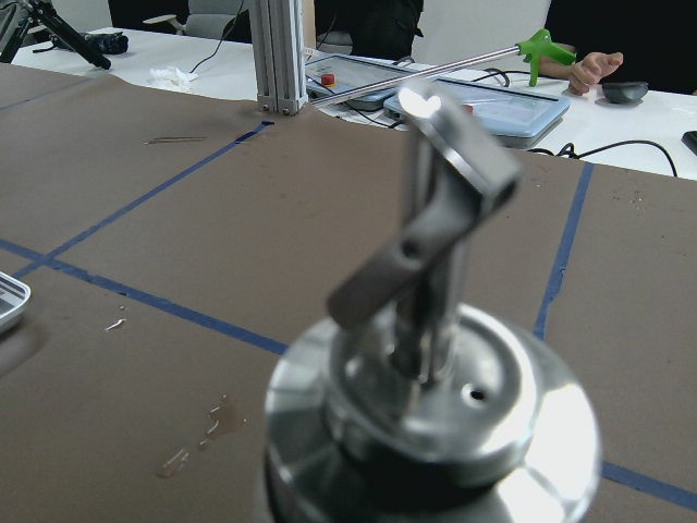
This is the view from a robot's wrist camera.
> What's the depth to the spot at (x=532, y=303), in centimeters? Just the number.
38.1
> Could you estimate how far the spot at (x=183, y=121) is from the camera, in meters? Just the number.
0.695
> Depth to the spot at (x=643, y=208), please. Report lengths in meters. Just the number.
0.493
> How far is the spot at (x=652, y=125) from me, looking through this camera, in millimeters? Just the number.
937
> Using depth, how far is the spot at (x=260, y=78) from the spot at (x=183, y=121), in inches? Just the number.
4.8
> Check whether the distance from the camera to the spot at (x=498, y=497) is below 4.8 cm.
no
